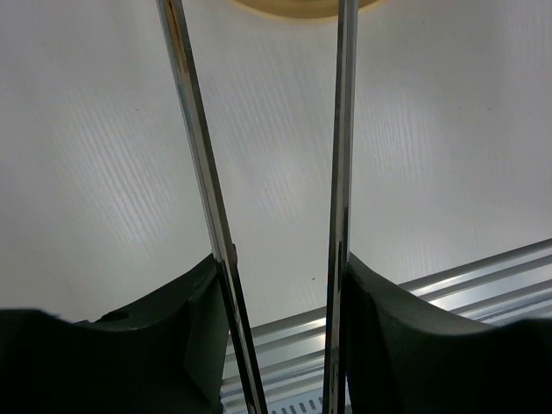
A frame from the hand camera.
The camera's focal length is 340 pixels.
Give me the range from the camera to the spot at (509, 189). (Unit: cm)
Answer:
about 28.6cm
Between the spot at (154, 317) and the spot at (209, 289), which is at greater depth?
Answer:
the spot at (209, 289)
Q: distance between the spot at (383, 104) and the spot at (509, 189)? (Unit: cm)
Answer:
about 13.9cm
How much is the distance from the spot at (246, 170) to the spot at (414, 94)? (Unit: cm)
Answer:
about 13.6cm
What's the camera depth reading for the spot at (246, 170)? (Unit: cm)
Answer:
about 26.3cm
